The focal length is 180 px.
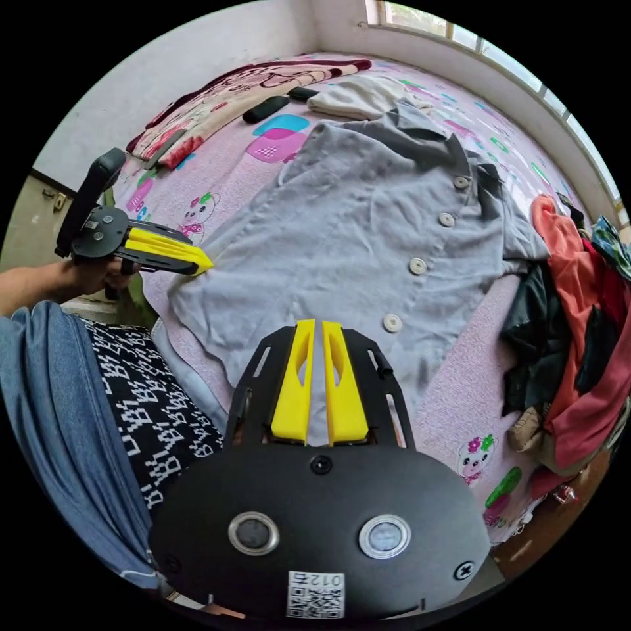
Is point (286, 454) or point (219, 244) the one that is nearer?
point (286, 454)

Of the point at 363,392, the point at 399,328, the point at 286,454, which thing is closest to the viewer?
the point at 286,454

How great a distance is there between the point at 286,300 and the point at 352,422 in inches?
7.88

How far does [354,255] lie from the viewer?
0.24 metres

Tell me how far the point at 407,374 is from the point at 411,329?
0.199 ft

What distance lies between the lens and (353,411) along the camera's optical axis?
6.5 cm

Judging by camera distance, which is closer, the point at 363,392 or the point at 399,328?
the point at 363,392

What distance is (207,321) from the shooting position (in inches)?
9.94

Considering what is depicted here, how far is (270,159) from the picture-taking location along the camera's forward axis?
0.30 m

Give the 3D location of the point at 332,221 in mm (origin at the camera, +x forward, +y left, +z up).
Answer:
(253, -23, 148)

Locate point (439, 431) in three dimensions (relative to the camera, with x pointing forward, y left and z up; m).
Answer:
(0.209, -0.185, -0.168)

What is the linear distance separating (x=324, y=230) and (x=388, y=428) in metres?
0.26

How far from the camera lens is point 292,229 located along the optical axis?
25.8cm

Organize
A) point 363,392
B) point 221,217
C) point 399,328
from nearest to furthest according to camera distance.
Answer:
point 363,392 < point 399,328 < point 221,217

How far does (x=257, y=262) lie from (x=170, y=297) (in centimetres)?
17.8

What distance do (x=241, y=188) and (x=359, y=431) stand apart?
42.2cm

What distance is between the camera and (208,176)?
1.035 feet

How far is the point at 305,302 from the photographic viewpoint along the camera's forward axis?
0.24 meters

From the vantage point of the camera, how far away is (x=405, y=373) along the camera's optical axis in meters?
0.23

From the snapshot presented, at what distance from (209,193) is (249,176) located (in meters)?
0.10

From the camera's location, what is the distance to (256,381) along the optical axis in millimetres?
75

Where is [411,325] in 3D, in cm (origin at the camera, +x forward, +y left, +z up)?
(22.6, -12.6, -0.8)

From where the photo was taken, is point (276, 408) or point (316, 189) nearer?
point (276, 408)
